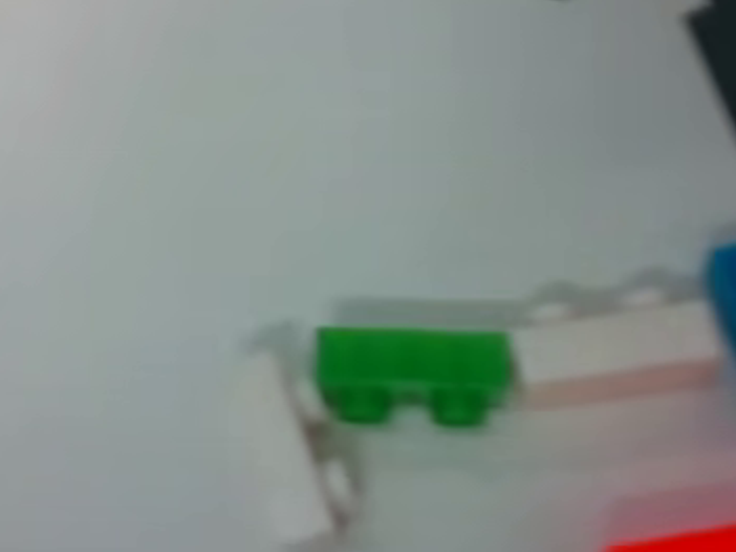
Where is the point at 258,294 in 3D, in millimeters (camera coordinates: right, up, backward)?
(-20, -3, -227)

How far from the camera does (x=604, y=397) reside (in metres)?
0.21

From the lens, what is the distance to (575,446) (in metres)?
0.22

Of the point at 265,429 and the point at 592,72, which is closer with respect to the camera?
the point at 265,429

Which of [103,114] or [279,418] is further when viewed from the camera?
[103,114]

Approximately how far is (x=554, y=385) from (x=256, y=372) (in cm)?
4.9

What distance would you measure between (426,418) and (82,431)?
0.06 meters

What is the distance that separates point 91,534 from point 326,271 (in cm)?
6.1

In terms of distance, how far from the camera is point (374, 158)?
0.23 metres

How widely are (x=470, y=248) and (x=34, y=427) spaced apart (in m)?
0.08

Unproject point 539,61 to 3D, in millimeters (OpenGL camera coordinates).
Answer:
(32, 39, -238)

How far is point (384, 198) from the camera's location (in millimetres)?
231

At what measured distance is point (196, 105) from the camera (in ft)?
0.78

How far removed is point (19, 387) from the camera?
0.732 feet

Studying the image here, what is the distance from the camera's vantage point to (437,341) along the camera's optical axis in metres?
0.21

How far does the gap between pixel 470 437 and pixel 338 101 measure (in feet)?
0.22

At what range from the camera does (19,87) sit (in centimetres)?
24.2

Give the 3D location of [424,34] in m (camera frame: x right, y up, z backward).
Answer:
(0.011, 0.045, -0.241)

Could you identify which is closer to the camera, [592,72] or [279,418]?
[279,418]

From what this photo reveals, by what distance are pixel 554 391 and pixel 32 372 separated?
3.60 inches

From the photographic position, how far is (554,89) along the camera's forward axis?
0.776 feet
